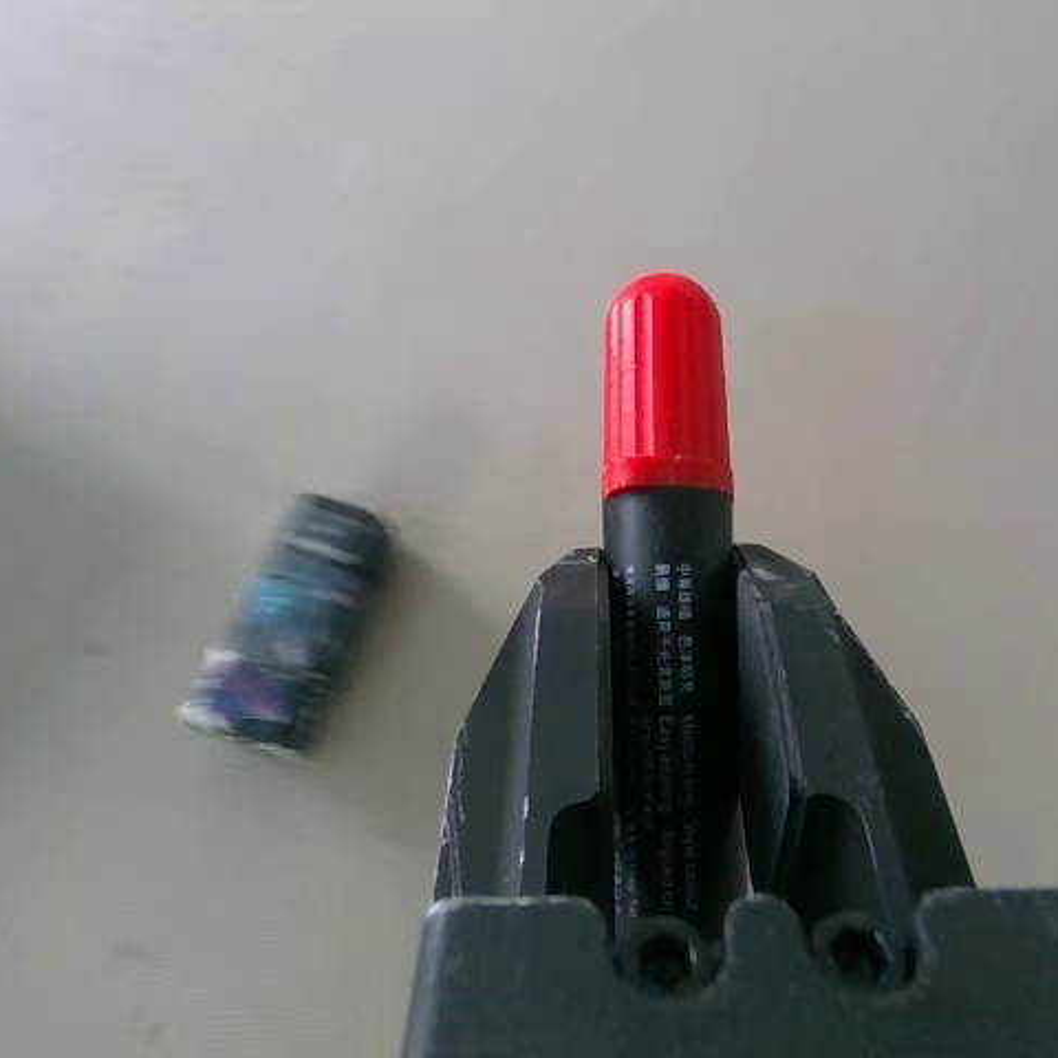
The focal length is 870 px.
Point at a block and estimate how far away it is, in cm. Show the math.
Pixel: (285, 624)
Edge pixels: (240, 740), (358, 505)
Size in pixels = √((358 - 240)² + (740 - 505)²) = 263 px
Actual size ≈ 4.2 cm
Depth = focal length · actual size / size in pixels = 870 · 4.2 / 263 = 13.9 cm
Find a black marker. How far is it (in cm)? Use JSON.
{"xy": [668, 508], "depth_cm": 11.0}
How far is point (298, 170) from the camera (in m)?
0.20
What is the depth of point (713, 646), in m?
0.11
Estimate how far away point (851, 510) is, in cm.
16.1
